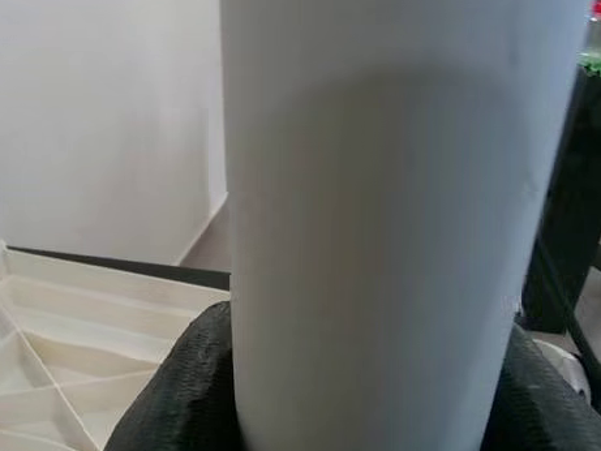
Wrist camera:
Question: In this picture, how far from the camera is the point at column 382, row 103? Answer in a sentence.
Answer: As far as I can tell, the point at column 382, row 103 is 5.3 cm from the camera.

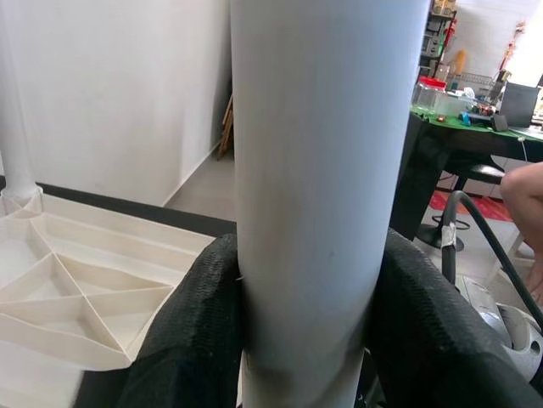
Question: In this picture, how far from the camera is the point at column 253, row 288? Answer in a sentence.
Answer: As far as I can tell, the point at column 253, row 288 is 7.0 cm from the camera.

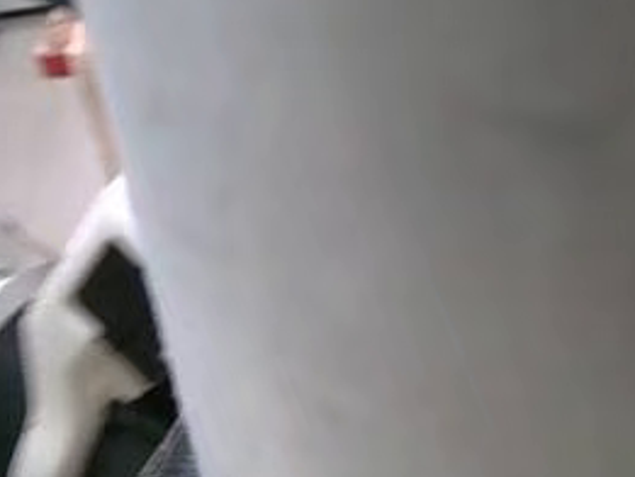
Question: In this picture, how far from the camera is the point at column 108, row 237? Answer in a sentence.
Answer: As far as I can tell, the point at column 108, row 237 is 18.4 cm from the camera.

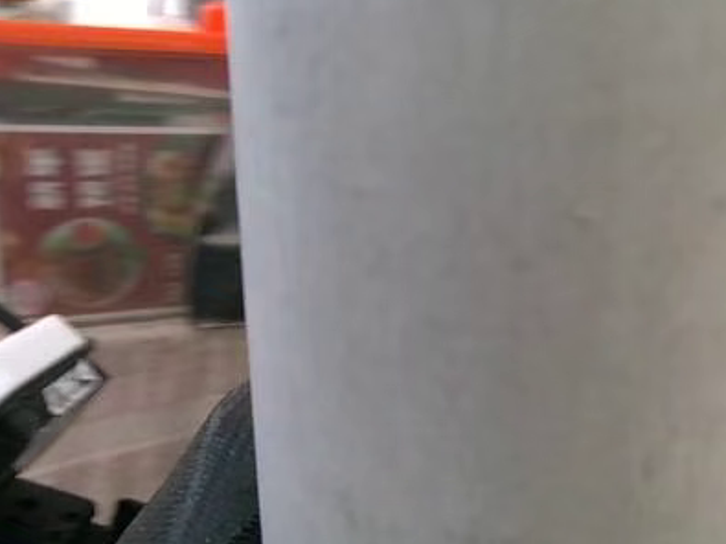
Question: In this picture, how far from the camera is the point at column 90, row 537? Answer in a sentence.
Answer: As far as I can tell, the point at column 90, row 537 is 25.8 cm from the camera.

